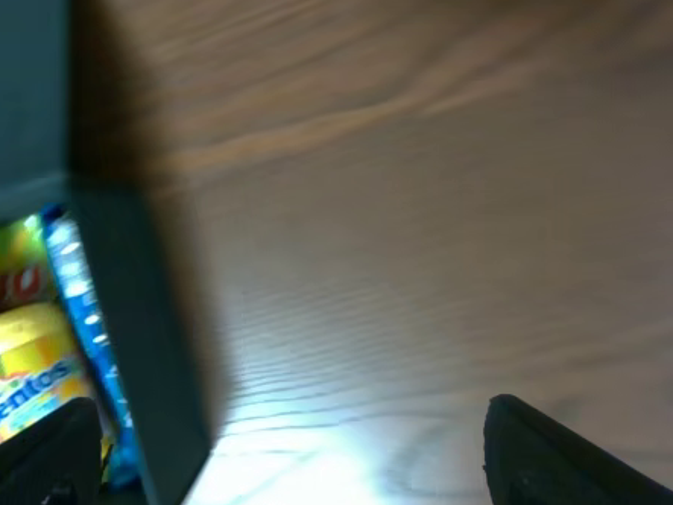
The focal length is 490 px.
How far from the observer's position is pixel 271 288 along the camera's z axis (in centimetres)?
30.2

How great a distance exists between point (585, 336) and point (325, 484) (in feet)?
0.590

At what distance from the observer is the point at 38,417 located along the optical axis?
0.237 metres

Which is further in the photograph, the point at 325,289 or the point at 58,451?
the point at 325,289

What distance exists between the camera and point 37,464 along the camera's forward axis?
67mm

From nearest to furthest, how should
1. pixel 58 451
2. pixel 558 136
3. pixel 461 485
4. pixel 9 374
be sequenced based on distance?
pixel 58 451, pixel 9 374, pixel 558 136, pixel 461 485

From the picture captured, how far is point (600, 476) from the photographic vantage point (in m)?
0.066

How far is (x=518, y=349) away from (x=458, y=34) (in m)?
0.183

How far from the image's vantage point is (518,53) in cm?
28.4

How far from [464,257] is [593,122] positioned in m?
0.101

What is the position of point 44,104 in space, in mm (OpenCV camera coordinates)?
(-146, -74, 231)

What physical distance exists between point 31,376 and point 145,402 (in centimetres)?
6.1

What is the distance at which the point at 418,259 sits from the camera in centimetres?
29.7

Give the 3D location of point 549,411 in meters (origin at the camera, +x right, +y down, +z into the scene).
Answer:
(0.124, 0.094, 0.302)

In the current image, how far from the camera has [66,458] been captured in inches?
3.00

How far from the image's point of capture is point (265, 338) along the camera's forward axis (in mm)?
306

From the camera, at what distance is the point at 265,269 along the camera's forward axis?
301mm

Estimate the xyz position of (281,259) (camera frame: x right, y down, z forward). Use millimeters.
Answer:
(-34, 4, 300)

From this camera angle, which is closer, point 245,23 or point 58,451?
point 58,451

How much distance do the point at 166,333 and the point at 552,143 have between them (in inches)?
9.73

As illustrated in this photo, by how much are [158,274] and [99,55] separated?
0.142 metres

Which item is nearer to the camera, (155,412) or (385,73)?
(155,412)

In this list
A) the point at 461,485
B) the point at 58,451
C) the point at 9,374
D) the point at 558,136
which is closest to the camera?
the point at 58,451
